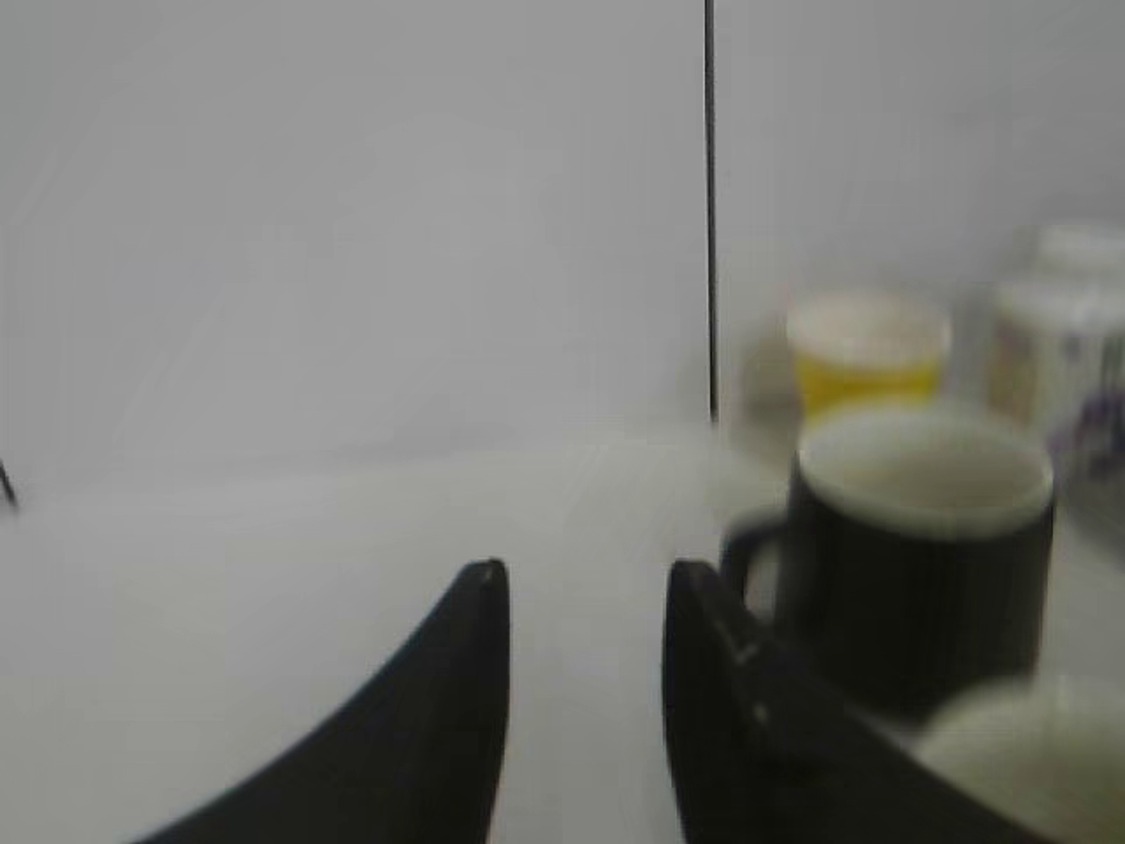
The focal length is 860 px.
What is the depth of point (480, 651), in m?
0.093
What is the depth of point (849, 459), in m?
0.328
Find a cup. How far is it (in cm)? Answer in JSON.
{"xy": [916, 528], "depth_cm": 26.4}
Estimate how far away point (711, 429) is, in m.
0.499
